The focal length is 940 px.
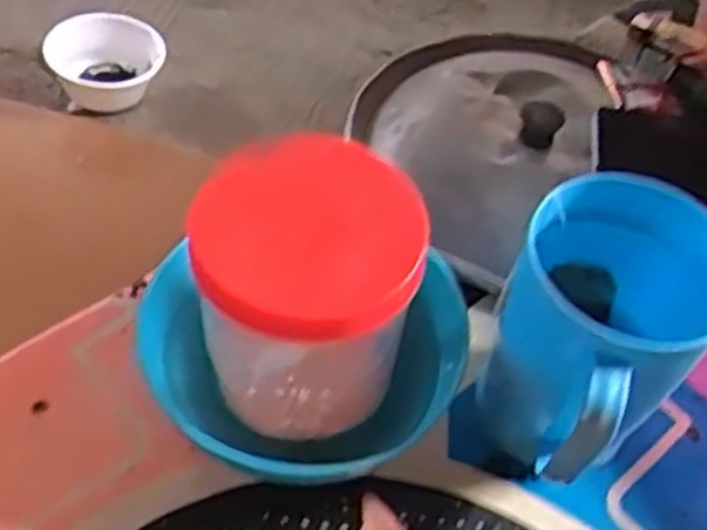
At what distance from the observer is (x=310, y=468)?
396mm

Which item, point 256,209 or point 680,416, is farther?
point 680,416

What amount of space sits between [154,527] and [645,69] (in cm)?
41.2

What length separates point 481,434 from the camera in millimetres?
477

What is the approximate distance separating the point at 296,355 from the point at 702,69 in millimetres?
364

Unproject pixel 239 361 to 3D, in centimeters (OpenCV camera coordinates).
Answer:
(-5.4, 4.6, 44.1)

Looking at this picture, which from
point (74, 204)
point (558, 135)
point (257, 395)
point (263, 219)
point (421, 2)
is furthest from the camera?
point (421, 2)

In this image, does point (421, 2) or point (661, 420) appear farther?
point (421, 2)

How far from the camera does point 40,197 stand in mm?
1130

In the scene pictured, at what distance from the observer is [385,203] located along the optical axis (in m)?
0.38

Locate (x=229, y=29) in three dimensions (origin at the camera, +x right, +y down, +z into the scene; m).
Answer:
(-0.177, -0.335, 1.332)

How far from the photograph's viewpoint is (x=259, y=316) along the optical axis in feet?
1.17

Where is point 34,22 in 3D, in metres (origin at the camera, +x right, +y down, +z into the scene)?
(-0.451, -0.342, 1.312)

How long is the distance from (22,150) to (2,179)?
0.04 m

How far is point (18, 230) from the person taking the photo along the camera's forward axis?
44.43 inches

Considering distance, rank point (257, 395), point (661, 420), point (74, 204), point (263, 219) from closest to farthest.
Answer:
point (263, 219) → point (257, 395) → point (661, 420) → point (74, 204)

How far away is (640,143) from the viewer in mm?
598

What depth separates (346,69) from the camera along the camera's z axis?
4.290 feet

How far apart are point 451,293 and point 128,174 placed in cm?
76.1

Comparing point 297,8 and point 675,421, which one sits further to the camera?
point 297,8

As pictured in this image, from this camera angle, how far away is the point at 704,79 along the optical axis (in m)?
0.62

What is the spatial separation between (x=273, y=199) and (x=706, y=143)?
1.098 ft

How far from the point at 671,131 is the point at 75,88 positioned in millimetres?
782
